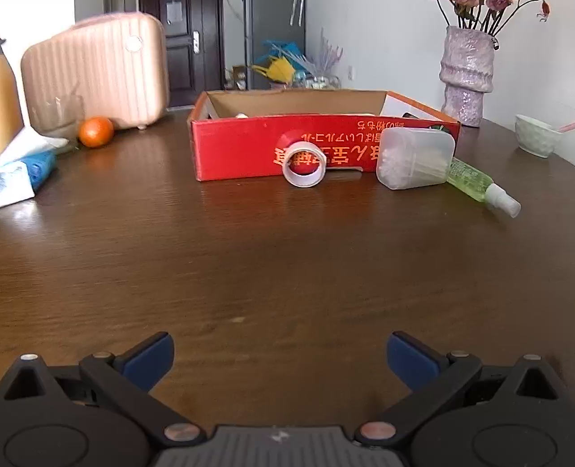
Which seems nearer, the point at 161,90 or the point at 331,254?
the point at 331,254

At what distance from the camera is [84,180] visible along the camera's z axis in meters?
0.392

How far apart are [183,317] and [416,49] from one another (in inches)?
56.38

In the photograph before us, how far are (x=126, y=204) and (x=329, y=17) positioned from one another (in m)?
2.439

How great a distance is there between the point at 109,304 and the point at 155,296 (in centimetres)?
3.4

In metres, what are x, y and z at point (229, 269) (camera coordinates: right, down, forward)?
(-0.042, 0.025, 0.237)

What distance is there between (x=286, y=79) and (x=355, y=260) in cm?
261.4

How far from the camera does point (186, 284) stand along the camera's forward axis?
8.74 inches

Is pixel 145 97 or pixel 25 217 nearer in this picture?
pixel 25 217

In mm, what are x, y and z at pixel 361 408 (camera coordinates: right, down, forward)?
(37, 85, 145)

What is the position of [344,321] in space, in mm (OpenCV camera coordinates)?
(35, 53, 195)

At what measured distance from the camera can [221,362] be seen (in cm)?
16.9

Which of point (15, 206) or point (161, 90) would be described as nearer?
point (15, 206)

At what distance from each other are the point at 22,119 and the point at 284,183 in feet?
2.136

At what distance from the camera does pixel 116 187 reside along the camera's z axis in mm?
365

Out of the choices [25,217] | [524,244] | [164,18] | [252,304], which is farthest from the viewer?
[164,18]

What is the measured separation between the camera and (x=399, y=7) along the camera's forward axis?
1.221 meters

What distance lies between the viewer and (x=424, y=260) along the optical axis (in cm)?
24.7

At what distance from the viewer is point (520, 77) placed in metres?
0.676

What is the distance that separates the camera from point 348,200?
33.1cm

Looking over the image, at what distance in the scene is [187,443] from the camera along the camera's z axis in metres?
0.054

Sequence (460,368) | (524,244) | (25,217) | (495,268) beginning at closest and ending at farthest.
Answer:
(460,368) < (495,268) < (524,244) < (25,217)

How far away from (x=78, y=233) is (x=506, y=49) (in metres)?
1.064
